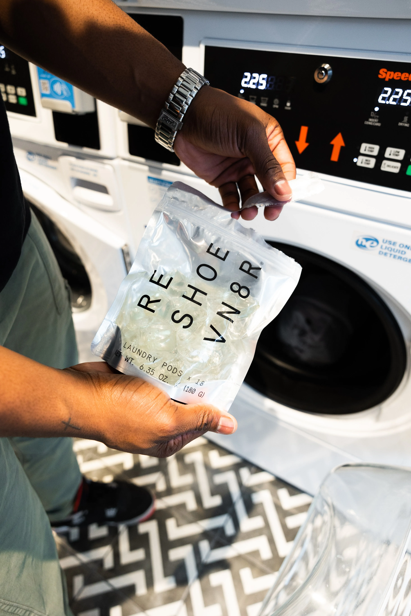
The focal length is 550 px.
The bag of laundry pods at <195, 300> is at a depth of 51 centimeters.
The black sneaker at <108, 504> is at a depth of 95 centimeters.
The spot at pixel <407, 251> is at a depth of 61 centimeters.
